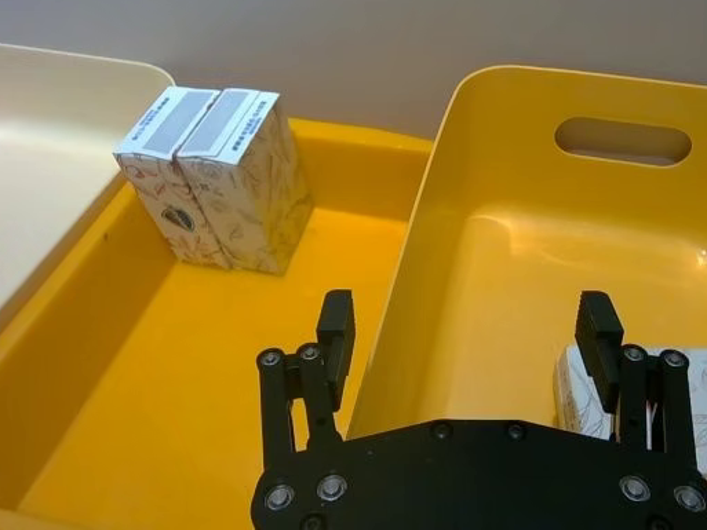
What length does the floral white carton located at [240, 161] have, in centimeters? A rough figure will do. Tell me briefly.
End to end, the floral white carton located at [240, 161] spans about 11 centimeters.

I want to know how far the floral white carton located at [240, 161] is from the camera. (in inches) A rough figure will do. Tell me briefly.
The floral white carton located at [240, 161] lies at roughly 11 inches from the camera.

